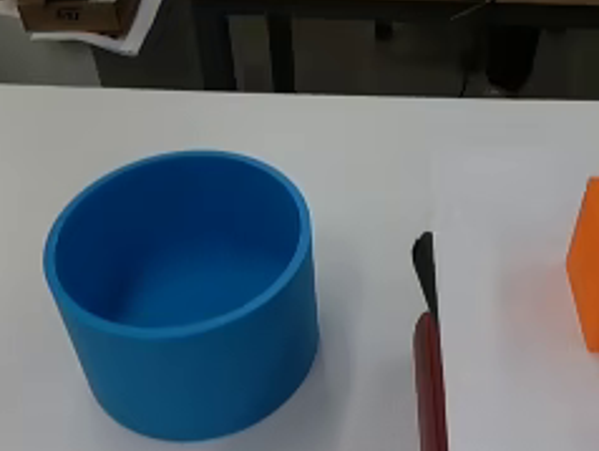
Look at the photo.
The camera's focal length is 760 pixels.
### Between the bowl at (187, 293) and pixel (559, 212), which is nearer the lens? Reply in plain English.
Pixel (559, 212) is nearer the lens.

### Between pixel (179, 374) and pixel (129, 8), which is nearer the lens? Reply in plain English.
Pixel (179, 374) is nearer the lens.

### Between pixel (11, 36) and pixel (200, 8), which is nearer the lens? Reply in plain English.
Pixel (200, 8) is nearer the lens.

